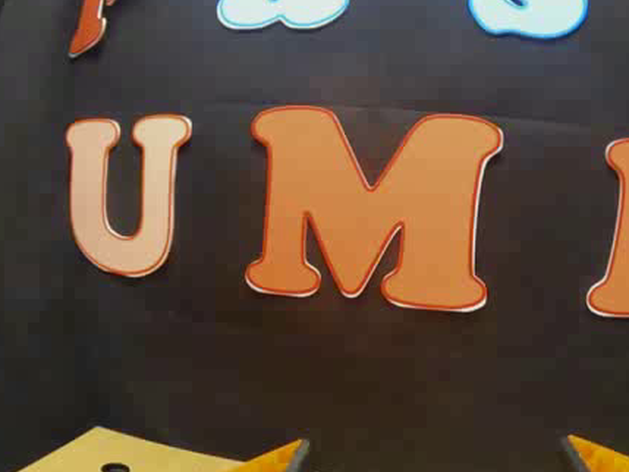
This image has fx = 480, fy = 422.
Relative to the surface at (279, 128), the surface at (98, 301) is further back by 11 cm.
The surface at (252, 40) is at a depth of 70 cm.
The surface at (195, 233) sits 74 cm from the camera.
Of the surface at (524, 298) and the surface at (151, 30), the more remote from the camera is the surface at (151, 30).
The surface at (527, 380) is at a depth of 64 cm.
